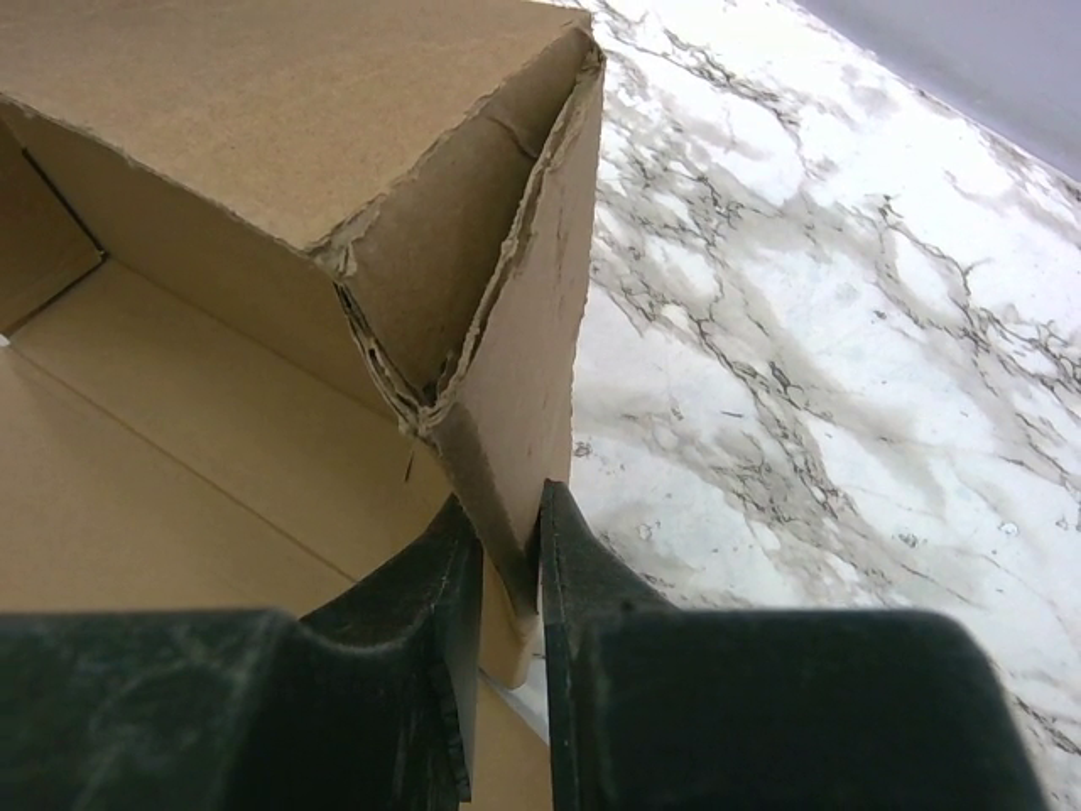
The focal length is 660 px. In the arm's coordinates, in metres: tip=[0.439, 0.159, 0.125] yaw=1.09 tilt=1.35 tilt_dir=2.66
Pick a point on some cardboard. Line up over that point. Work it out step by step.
Cardboard: at (294, 220)
Where the gripper would land: (519, 497)
Offset right in the image ≈ -0.022 m
Offset up in the image ≈ -0.001 m
Image right, in the arm's axes = (cos(yaw), sin(yaw)) = (cos(1.09), sin(1.09)) = (0.462, 0.887)
Image up, in the arm's axes = (-sin(yaw), cos(yaw)) = (-0.887, 0.462)
Move = offset right × image right + offset up × image up = -0.022 × (0.462, 0.887) + (-0.001) × (-0.887, 0.462) = (-0.009, -0.020) m
Target = tip + move = (0.439, 0.159) + (-0.009, -0.020) = (0.430, 0.139) m
Distance to move = √((-0.009)² + (-0.020)²) = 0.022 m
Lined up already (within 0.02 m)? 0.022 ≥ 0.02, so no
